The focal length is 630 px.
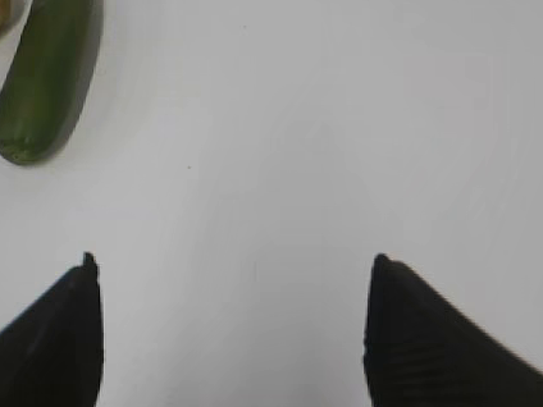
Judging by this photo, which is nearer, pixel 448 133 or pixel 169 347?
pixel 169 347

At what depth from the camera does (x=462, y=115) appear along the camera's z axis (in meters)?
0.468

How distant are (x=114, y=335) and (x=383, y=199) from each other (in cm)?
19.1

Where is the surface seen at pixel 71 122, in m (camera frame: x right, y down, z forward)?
(-0.133, -0.054, 0.411)

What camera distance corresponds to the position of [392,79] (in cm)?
47.7

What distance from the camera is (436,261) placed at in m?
0.399

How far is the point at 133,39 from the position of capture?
45.9cm

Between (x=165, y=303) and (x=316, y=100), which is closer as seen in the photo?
(x=165, y=303)

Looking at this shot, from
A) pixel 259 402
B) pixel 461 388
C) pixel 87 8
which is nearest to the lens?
pixel 461 388

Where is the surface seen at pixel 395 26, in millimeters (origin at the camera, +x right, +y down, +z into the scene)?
(100, -144, 510)

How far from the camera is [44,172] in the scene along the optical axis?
0.387 m

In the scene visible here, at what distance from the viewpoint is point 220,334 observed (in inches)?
13.87

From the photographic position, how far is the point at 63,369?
3.70 inches

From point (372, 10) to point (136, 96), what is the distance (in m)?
0.213

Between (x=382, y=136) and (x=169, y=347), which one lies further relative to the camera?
(x=382, y=136)

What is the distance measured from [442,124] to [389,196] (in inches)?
3.17

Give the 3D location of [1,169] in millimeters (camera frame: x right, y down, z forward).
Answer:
(-167, -21, 383)

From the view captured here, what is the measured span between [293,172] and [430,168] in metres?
0.097

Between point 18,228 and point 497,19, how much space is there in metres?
0.413

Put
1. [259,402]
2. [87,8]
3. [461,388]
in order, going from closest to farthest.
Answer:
[461,388] → [259,402] → [87,8]

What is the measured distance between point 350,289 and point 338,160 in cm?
9.4

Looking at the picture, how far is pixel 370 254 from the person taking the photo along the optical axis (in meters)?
0.395

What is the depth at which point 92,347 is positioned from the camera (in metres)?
0.109
